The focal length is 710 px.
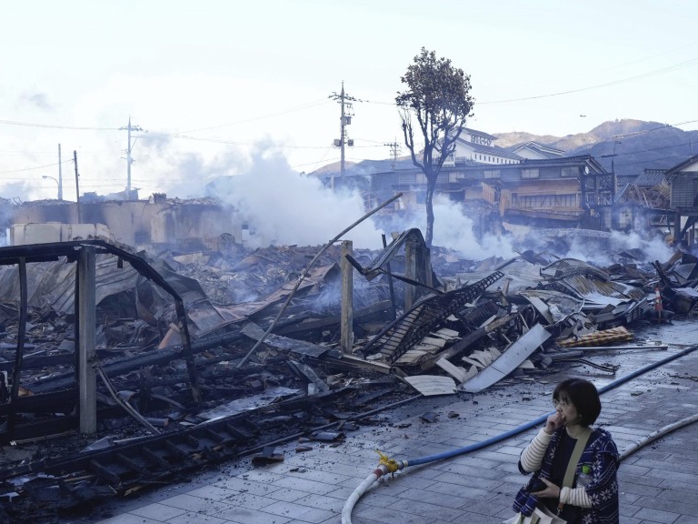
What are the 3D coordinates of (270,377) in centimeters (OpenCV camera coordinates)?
(-128, 188, 1161)

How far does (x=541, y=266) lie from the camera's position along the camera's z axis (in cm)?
2328

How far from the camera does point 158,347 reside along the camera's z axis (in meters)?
13.9

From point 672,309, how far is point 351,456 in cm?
1572

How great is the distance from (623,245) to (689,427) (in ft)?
99.0

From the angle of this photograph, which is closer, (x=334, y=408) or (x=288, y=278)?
(x=334, y=408)

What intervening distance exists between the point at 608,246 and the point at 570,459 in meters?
34.8

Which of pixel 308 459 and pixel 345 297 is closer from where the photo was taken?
pixel 308 459

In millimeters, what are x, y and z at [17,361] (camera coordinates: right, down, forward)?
(-3609, 1085, 7799)

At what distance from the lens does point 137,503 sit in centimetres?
632

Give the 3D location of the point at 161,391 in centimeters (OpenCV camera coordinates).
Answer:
(-267, 184, 1014)

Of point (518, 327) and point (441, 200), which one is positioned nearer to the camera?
point (518, 327)

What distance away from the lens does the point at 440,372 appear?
38.6ft

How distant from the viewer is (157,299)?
1575cm

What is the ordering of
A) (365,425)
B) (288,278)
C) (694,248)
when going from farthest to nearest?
(694,248) → (288,278) → (365,425)

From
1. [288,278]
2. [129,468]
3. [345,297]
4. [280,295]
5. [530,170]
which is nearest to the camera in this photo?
[129,468]

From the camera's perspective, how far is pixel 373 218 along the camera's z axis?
44694 millimetres

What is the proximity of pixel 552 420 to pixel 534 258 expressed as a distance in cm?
2471

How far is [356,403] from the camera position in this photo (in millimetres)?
10016

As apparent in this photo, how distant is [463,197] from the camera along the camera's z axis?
4744cm

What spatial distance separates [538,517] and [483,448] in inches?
170

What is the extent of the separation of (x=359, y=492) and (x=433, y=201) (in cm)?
4263

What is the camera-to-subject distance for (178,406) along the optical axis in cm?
967
